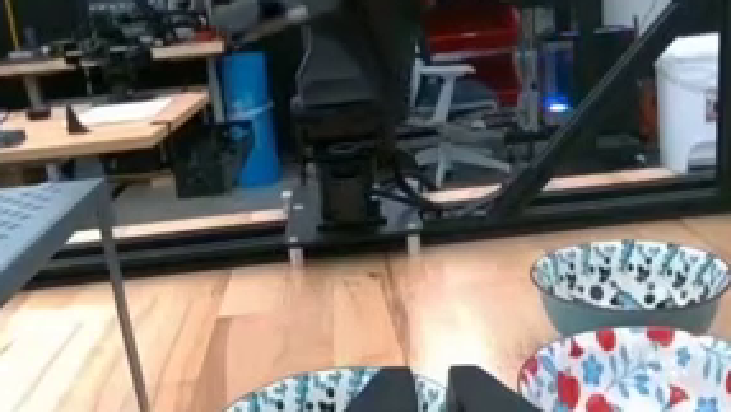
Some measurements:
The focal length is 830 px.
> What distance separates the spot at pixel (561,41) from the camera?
around 421 cm
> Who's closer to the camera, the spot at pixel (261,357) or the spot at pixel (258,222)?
the spot at pixel (261,357)
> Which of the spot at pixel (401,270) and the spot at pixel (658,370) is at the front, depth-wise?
the spot at pixel (658,370)
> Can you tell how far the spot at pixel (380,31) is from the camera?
around 49 cm
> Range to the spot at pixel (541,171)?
around 76 cm
